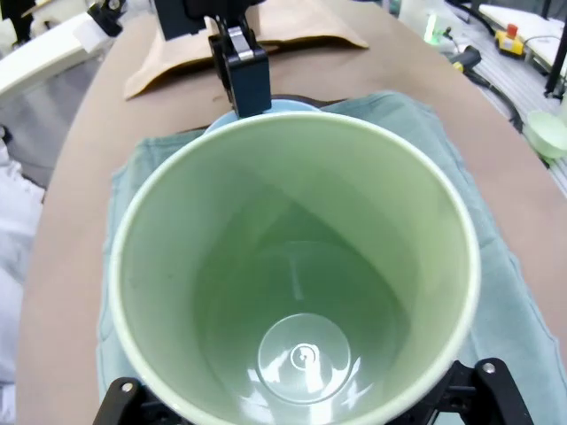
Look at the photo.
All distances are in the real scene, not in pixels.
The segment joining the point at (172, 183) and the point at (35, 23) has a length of 377.2 cm.
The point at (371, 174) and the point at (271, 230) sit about 5.2 cm from each other.
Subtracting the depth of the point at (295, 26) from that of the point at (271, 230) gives -35.5 cm.
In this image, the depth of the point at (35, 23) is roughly 212.8 cm.
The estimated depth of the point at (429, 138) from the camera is 28.1 cm.
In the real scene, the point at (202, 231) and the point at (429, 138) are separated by 24.9 cm, point to point.
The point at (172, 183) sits 10.0 cm from the camera.
